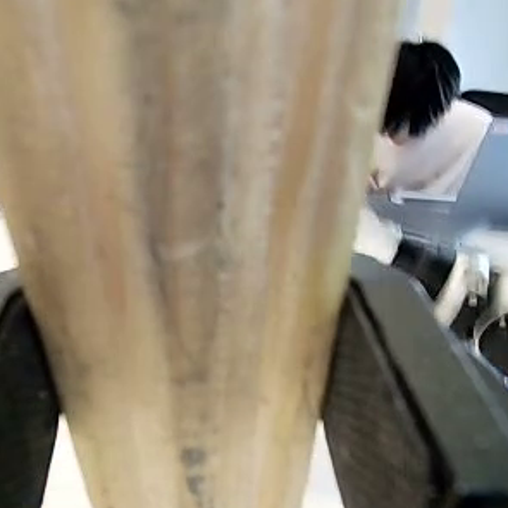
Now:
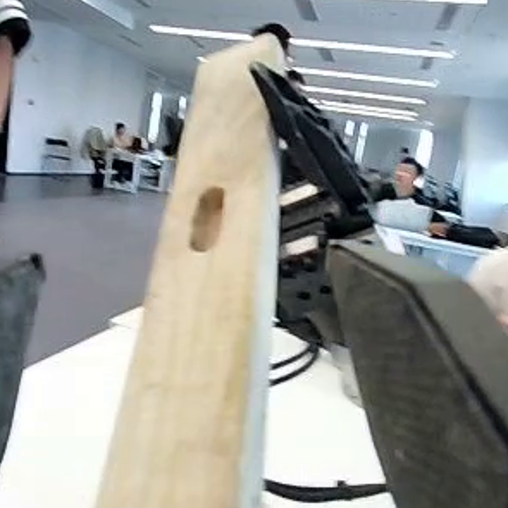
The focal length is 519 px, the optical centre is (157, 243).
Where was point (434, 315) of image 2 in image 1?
on the gripper
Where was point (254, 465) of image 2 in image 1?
moved
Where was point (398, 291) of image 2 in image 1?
on the gripper
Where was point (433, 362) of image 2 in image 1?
on the gripper
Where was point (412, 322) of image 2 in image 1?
on the gripper
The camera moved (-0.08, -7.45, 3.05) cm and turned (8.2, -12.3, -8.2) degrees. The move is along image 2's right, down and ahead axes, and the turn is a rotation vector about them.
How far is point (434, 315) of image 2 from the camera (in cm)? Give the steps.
In image 1: it moves with the camera, so can't triangulate
Depth by eye ≈ 6.5 cm
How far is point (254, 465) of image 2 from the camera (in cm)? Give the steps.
In image 1: it moved, so can't triangulate
Depth by eye ≈ 11.0 cm
